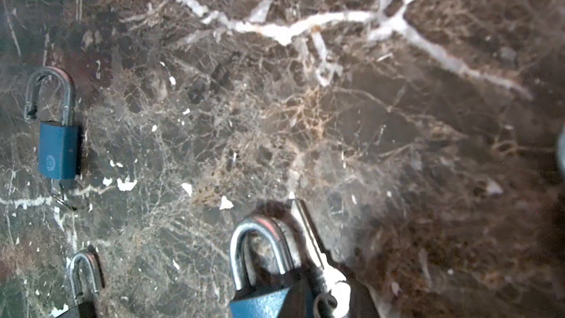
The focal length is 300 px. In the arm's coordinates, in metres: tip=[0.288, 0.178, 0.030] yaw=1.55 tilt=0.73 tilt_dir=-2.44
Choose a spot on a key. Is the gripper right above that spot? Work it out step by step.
Key: pixel (332, 283)
Going straight down, the gripper lands at: (344, 280)
Error right in the picture: about -0.005 m
Error up in the picture: about -0.002 m
Picture right, in the arm's axes = (cos(yaw), sin(yaw)) = (cos(1.55), sin(1.55)) = (0.021, 1.000)
Picture up, in the arm's axes = (-sin(yaw), cos(yaw)) = (-1.000, 0.021)
Move = error right * picture right + error up * picture up = -0.005 * (0.021, 1.000) + (-0.002) * (-1.000, 0.021) = (0.002, -0.005) m
Target = tip + move = (0.288, 0.178) + (0.002, -0.005) = (0.290, 0.173) m
Length of the move = sqrt(0.002^2 + (-0.005)^2) = 0.005 m
Lined up (within 0.02 m)? 0.005 < 0.02, so yes
